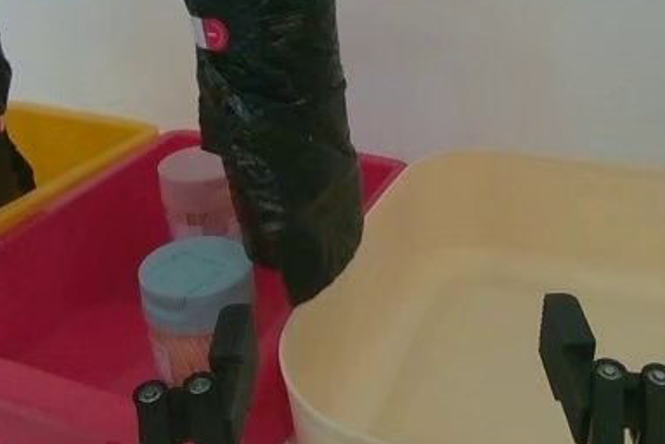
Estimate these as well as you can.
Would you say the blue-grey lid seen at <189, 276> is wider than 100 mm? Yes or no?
no
